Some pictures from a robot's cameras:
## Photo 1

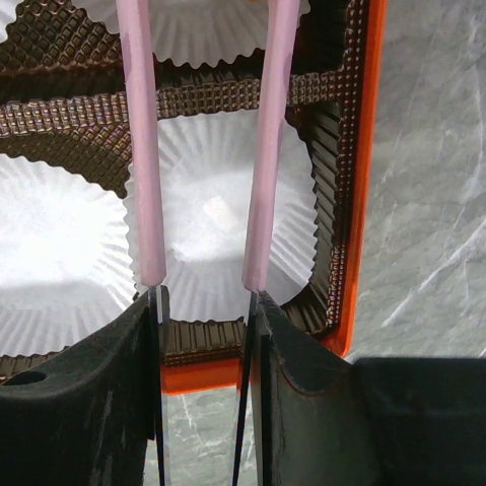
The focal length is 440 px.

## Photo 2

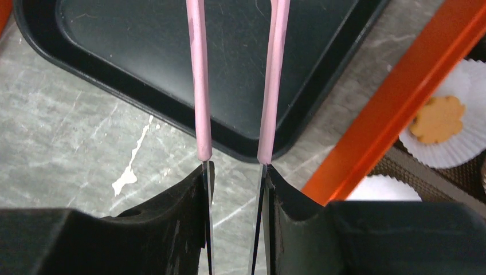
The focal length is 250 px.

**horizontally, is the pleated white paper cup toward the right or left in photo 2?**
right

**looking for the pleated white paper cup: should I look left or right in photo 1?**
left

